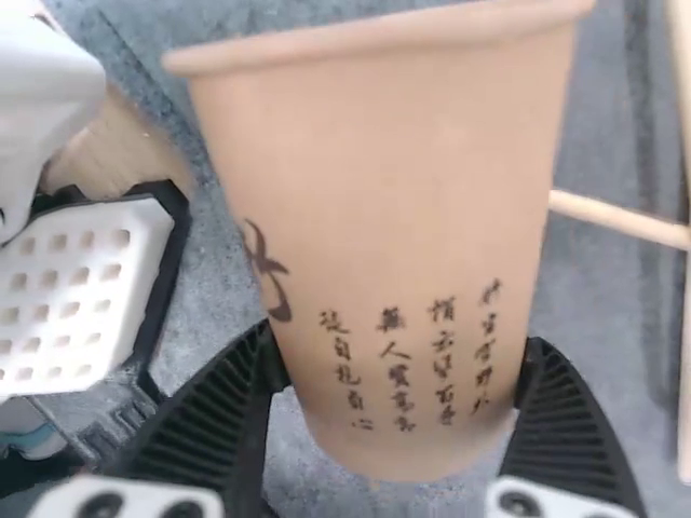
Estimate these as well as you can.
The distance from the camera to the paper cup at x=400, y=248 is 2.9 inches.
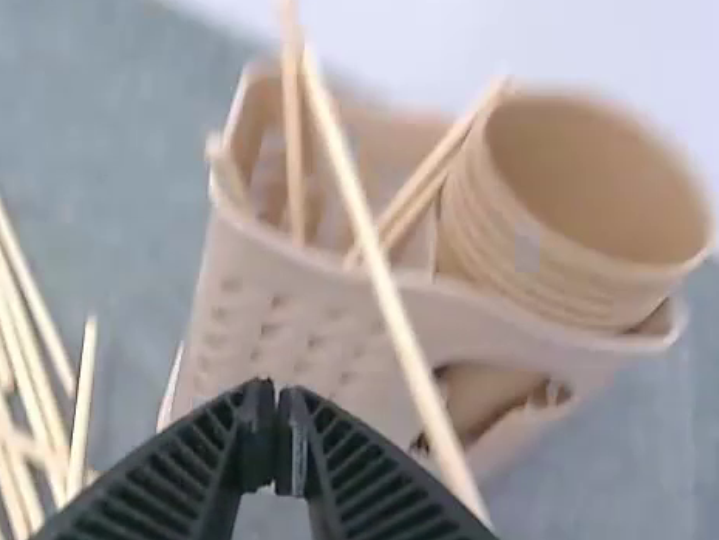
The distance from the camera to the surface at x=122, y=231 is 14.3 inches.
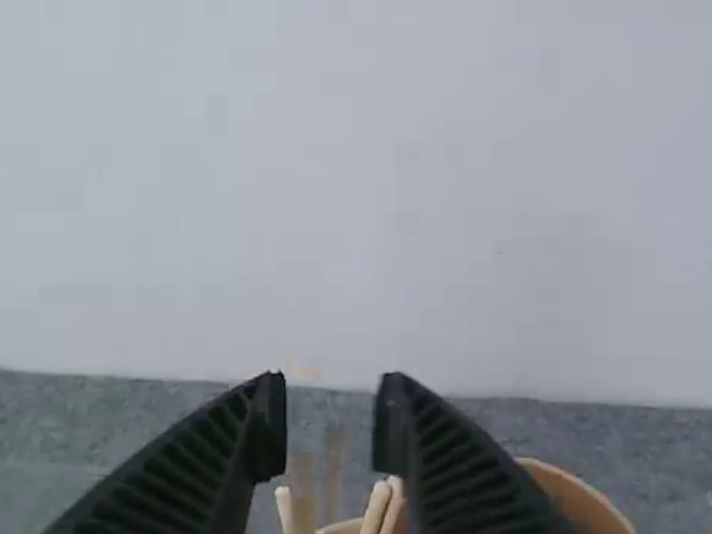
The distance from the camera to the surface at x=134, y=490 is 3.6 inches.
